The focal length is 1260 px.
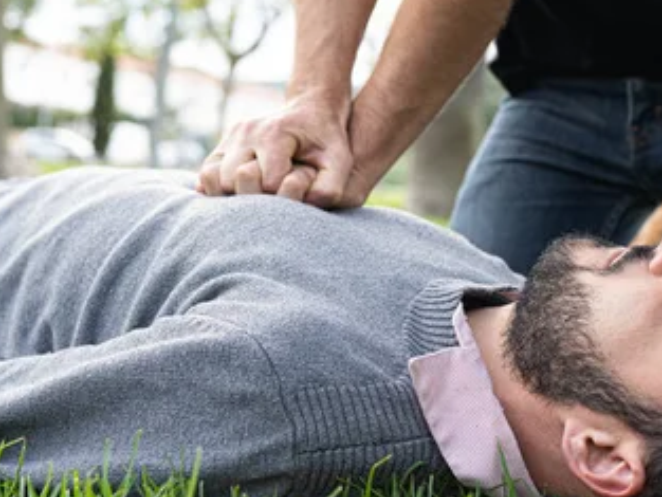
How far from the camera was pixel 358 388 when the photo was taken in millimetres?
2165

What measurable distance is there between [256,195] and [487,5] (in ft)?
2.13

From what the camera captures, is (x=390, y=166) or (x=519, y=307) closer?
(x=519, y=307)

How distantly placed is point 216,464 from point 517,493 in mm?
561

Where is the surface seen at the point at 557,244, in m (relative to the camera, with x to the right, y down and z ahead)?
(0.43, -0.01, 2.39)

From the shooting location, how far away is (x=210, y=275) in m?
2.42

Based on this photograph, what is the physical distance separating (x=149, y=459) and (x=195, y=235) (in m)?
0.64

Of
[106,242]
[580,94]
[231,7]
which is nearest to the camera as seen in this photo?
[106,242]

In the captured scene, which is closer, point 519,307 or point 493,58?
point 519,307

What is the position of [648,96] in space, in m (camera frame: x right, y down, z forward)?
(0.87, -0.42, 3.50)

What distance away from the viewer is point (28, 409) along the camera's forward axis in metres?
2.11

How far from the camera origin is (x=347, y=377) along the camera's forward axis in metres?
2.17

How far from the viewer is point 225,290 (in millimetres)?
2346

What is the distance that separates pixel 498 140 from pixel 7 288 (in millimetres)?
1613

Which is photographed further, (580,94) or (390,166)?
(580,94)

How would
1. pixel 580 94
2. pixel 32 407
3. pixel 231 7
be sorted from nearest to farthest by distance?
1. pixel 32 407
2. pixel 580 94
3. pixel 231 7

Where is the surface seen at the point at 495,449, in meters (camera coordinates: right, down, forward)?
(0.29, 0.35, 2.19)

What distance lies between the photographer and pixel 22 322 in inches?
108

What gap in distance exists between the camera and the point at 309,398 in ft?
6.89

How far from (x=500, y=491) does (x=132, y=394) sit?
66 cm

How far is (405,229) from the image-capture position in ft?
9.23

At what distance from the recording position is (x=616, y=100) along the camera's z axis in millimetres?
3546

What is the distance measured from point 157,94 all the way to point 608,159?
23.8 meters
